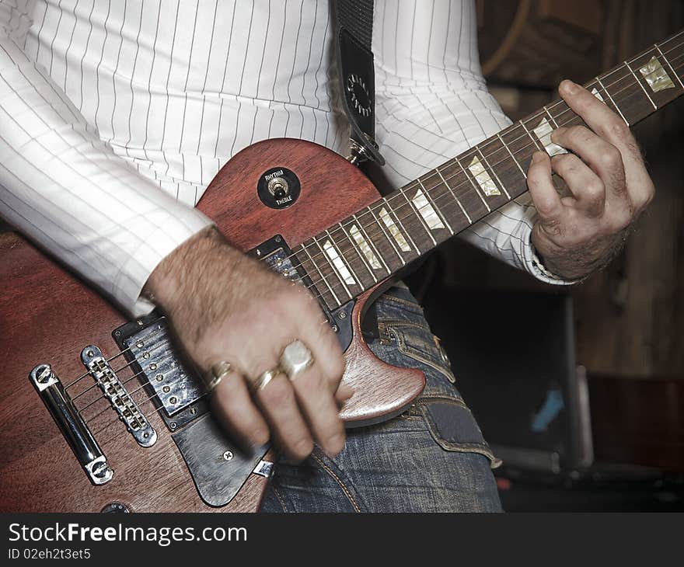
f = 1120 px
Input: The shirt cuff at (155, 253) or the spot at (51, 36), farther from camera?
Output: the spot at (51, 36)
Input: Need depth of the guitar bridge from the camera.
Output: 32.7 inches
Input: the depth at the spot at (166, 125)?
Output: 36.7 inches
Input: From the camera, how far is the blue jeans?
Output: 36.6 inches
